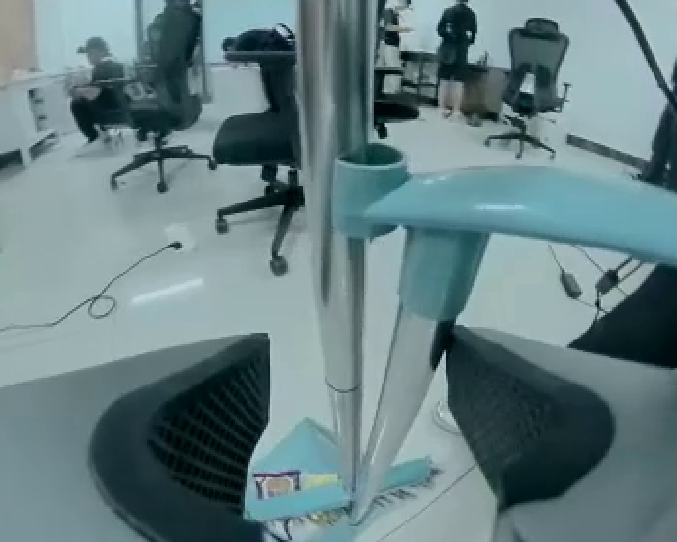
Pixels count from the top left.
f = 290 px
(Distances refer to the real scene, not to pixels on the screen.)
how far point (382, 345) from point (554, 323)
approx. 578 millimetres
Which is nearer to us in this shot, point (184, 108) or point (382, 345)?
point (382, 345)
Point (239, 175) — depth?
approx. 1687 millimetres
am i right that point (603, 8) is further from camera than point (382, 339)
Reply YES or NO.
YES
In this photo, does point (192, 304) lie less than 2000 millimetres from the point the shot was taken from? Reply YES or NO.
YES
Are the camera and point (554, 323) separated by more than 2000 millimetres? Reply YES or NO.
NO
